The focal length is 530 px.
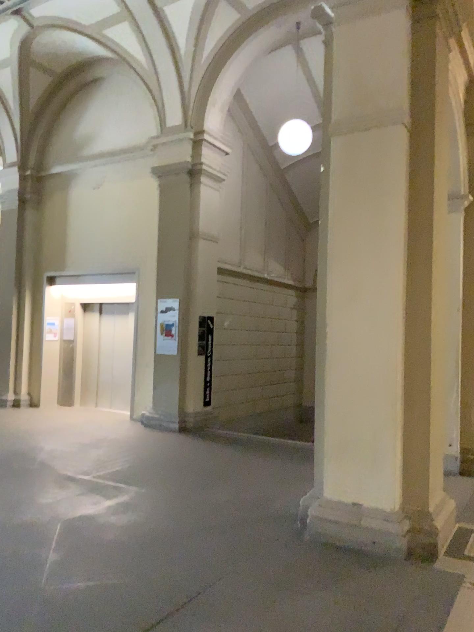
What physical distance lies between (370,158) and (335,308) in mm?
1170

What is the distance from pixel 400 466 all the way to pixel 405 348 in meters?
0.87

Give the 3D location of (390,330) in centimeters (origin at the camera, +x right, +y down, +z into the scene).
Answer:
(111, 12, 385)

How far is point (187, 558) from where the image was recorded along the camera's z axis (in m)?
3.52

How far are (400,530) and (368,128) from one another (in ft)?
9.77

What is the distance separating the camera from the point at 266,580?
3248 millimetres

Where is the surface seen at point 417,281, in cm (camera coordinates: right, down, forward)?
(134, -24, 393)

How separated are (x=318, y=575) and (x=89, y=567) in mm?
1453

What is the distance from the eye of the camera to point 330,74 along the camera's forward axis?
14.3 ft

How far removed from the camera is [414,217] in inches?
154

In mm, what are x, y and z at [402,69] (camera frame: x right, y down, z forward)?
(1236, -1842, 3955)

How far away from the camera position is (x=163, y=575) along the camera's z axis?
3.26 metres

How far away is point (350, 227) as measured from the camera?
4.05m

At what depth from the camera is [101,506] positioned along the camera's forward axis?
4.48 m

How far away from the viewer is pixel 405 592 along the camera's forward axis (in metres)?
3.14

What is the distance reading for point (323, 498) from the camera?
4.06m

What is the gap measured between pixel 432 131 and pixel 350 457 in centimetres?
263
